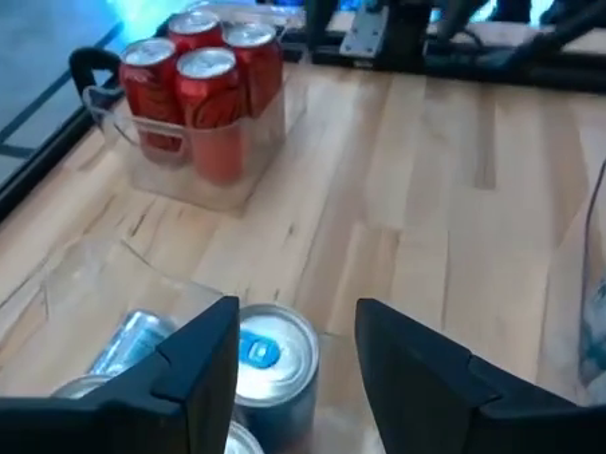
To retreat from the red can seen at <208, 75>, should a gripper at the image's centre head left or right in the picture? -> Right
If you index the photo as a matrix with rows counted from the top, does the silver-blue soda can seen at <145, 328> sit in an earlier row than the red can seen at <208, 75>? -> No
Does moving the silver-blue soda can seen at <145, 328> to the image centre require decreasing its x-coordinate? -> No
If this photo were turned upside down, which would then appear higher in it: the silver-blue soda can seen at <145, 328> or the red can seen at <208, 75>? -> The silver-blue soda can
